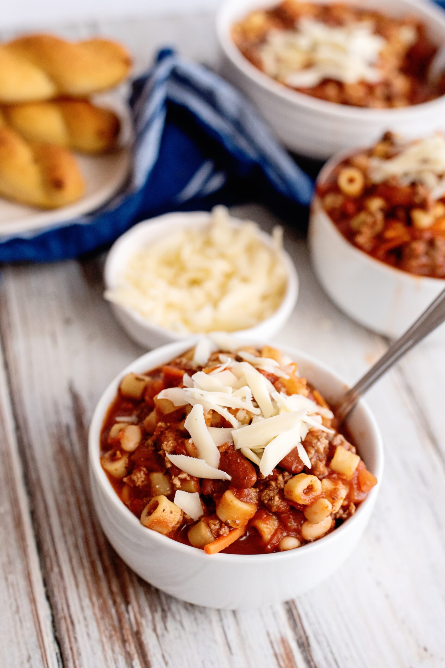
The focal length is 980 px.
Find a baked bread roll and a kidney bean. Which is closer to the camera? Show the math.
Baked bread roll: at (65, 124), depth ≈ 60.9 cm
Kidney bean: at (238, 469), depth ≈ 39.7 cm
Compare the depths: 39.7 < 60.9
Closer to the camera: kidney bean
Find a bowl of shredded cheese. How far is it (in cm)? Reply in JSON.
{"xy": [199, 278], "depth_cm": 55.4}
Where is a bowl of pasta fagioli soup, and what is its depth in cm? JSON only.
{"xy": [231, 470], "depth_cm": 39.7}
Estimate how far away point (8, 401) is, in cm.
50.9
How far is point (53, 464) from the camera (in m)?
0.482
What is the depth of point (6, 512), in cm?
45.8
